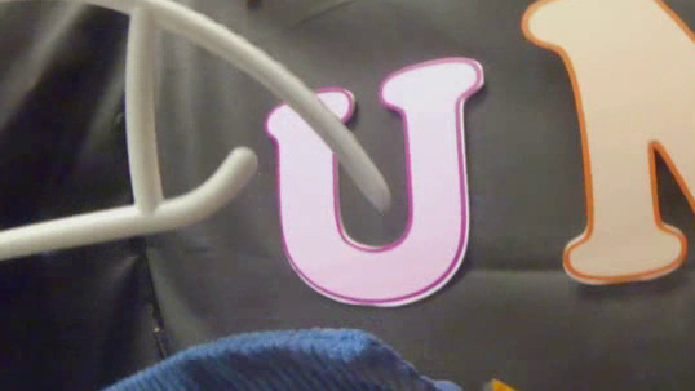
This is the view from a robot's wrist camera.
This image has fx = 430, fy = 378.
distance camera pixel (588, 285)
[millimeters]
about 324 mm
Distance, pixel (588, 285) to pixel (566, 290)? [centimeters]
about 2.2 cm
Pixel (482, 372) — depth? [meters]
about 0.384 m
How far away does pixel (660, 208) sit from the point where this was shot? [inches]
about 11.1 in
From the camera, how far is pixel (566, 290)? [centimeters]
about 33.7 cm
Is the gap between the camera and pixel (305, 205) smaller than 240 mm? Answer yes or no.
no
